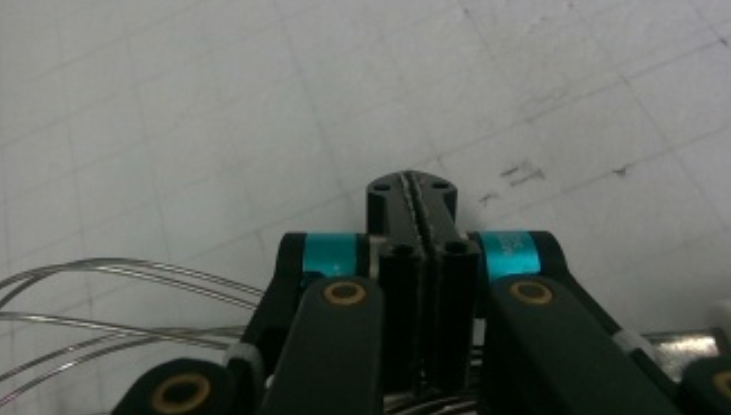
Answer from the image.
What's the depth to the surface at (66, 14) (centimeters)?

16.0 cm.

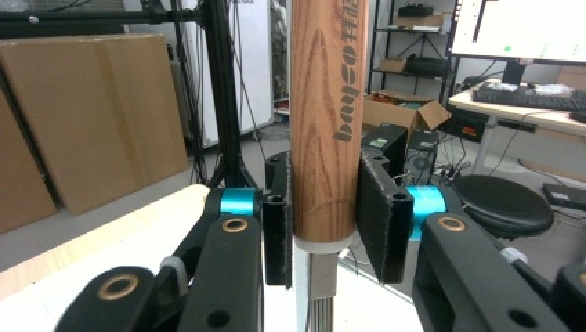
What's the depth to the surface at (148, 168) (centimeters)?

190.4 cm.

